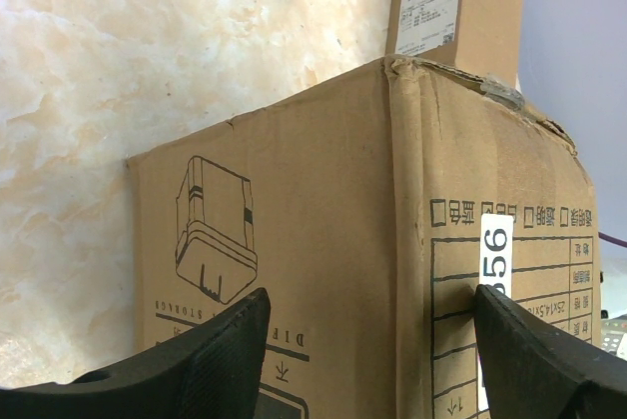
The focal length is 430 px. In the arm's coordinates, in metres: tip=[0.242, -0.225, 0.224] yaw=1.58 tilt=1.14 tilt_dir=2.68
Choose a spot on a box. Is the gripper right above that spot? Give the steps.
Box: at (458, 32)
Where the gripper would land: (373, 296)
Gap right in the picture ≈ 0.222 m
Gap up in the picture ≈ 0.231 m
Picture right, in the arm's axes = (cos(yaw), sin(yaw)) = (cos(1.58), sin(1.58)) = (-0.009, 1.000)
Picture up, in the arm's axes = (-sin(yaw), cos(yaw)) = (-1.000, -0.009)
Move = gap right × picture right + gap up × picture up = 0.222 × (-0.009, 1.000) + 0.231 × (-1.000, -0.009) = (-0.233, 0.220) m
New position = tip + move = (0.242, -0.225) + (-0.233, 0.220) = (0.009, -0.005) m
Distance to move = √((-0.233)² + 0.220²) = 0.320 m
Lined up (within 0.02 m)? 0.320 ≥ 0.02, so no
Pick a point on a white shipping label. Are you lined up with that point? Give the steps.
White shipping label: at (497, 224)
Where the gripper would land: (373, 296)
Gap right in the picture ≈ 0.036 m
Gap up in the picture ≈ 0.026 m
Picture right, in the arm's axes = (cos(yaw), sin(yaw)) = (cos(1.58), sin(1.58)) = (-0.009, 1.000)
Picture up, in the arm's axes = (-sin(yaw), cos(yaw)) = (-1.000, -0.009)
Move = gap right × picture right + gap up × picture up = 0.036 × (-0.009, 1.000) + 0.026 × (-1.000, -0.009) = (-0.026, 0.036) m
New position = tip + move = (0.242, -0.225) + (-0.026, 0.036) = (0.216, -0.189) m
Distance to move = √((-0.026)² + 0.036²) = 0.044 m
Lined up (within 0.02 m)? 0.044 ≥ 0.02, so no
